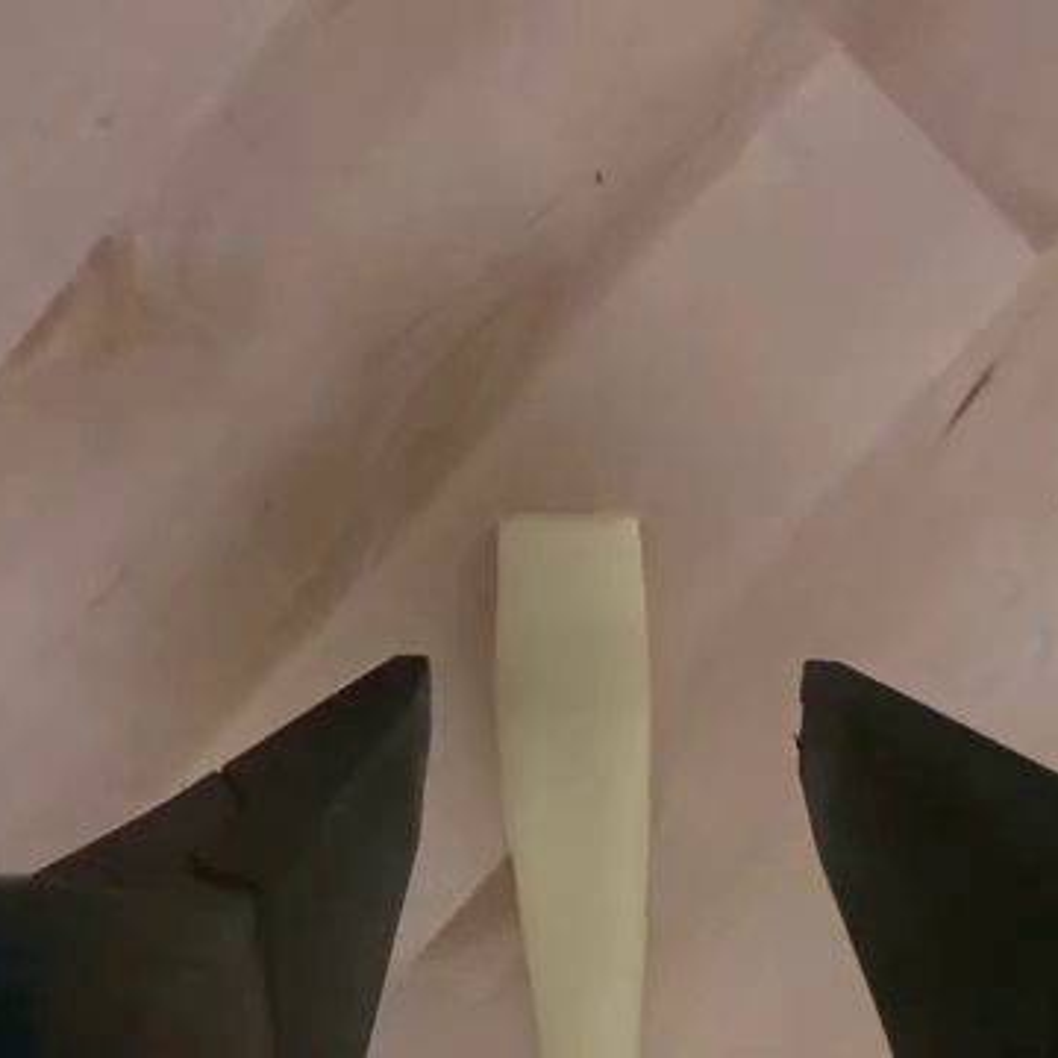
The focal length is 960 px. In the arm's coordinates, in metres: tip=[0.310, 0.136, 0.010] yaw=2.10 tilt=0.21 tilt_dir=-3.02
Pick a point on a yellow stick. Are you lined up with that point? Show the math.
Yellow stick: at (574, 739)
Going straight down, the gripper lands at: (603, 650)
Offset right in the picture ≈ -0.004 m
Offset up in the picture ≈ -0.013 m
Picture right, in the arm's axes = (cos(yaw), sin(yaw)) = (cos(2.10), sin(2.10)) = (-0.505, 0.863)
Picture up, in the arm's axes = (-sin(yaw), cos(yaw)) = (-0.863, -0.505)
Move = offset right × picture right + offset up × picture up = -0.004 × (-0.505, 0.863) + (-0.013) × (-0.863, -0.505) = (0.013, 0.003) m
New position = tip + move = (0.310, 0.136) + (0.013, 0.003) = (0.323, 0.139) m
Length of the move = √(0.013² + 0.003²) = 0.013 m
Lined up (within 0.02 m)? 0.013 < 0.02, so yes
